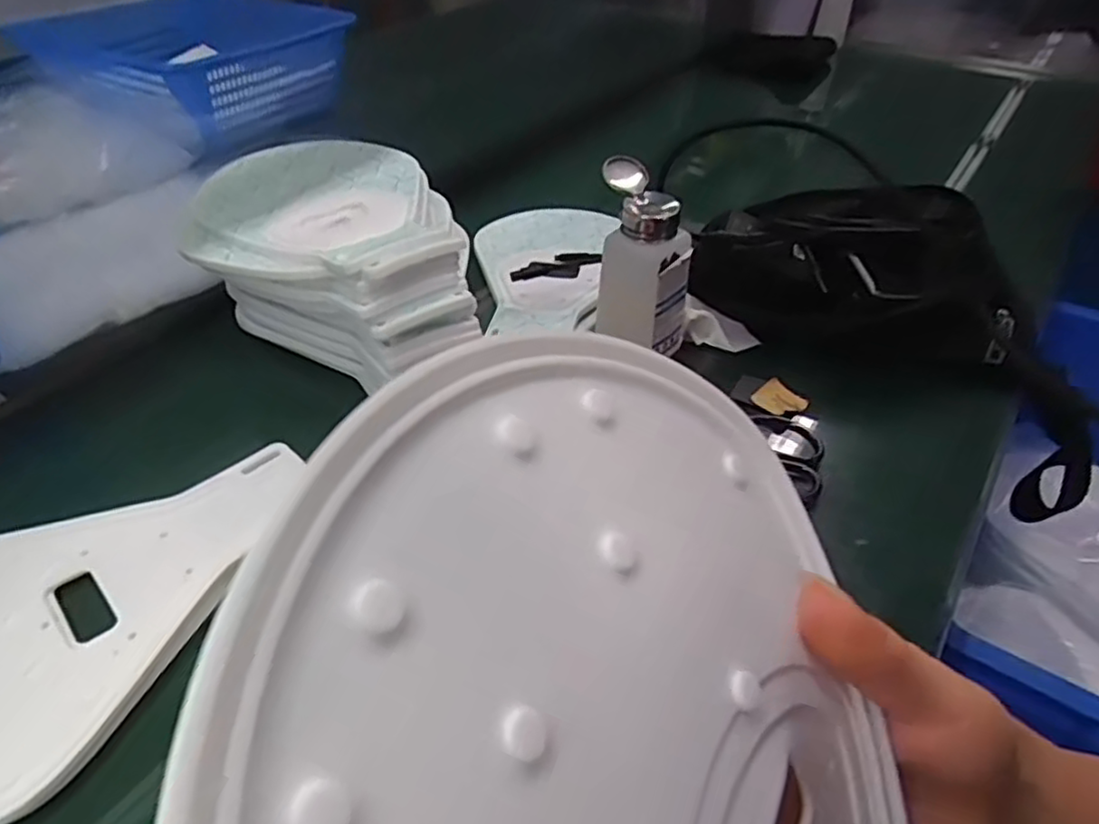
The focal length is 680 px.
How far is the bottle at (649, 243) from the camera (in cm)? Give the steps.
Opposite edges: (638, 159), (629, 341)
Actual span: about 13.6 cm
Apparent span = sqrt((638 - 629)^2 + (341 - 159)^2) = 182 px
Distance from the camera = focal length * actual span / apparent span = 680 * 13.6 / 182 = 50.8 cm
